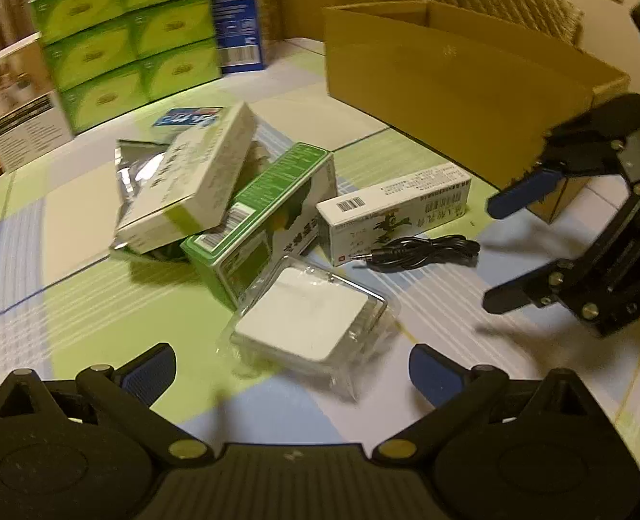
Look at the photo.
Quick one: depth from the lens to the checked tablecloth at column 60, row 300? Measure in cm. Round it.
Roughly 23 cm.
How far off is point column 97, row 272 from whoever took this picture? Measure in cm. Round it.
Roughly 25 cm.
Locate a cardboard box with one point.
column 458, row 93
